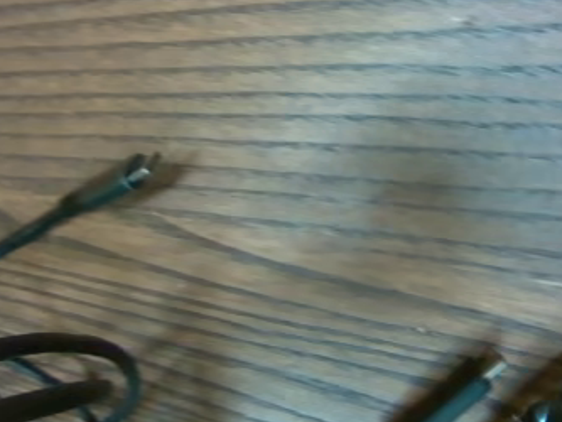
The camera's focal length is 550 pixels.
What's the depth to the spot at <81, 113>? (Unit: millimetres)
170 millimetres
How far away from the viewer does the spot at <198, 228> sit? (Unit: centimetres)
16.3 centimetres
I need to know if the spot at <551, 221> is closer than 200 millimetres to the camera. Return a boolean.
True
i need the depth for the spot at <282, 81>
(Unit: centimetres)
15.5 centimetres
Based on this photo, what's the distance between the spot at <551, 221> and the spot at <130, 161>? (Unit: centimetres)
11.9 centimetres
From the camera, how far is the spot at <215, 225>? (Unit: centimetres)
16.1 centimetres
